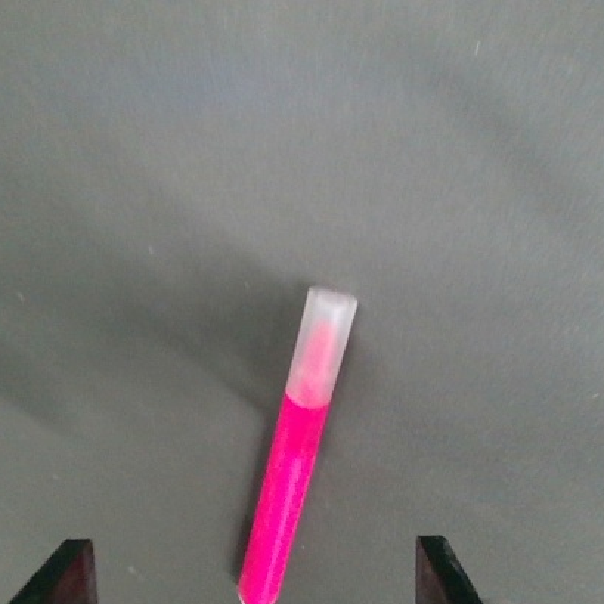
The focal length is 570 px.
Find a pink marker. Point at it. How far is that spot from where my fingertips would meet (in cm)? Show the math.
Where the fingertips would meet: pixel (258, 577), depth ≈ 16.4 cm
Pink marker: pixel (330, 310), depth ≈ 17.7 cm
Forward = object depth - fingertip depth = 17.7 - 16.4 = 1.3 cm
Right of the fingertips ≈ 2.1 cm
Down from the fingertips ≈ -7.8 cm
Straight-line distance = sqrt(forward^2 + right^2 + down^2) = sqrt(1.3^2 + 2.1^2 + (-7.8)^2) = 8.2 cm
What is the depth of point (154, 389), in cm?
20.5
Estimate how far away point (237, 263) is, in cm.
18.3
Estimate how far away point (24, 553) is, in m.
0.246
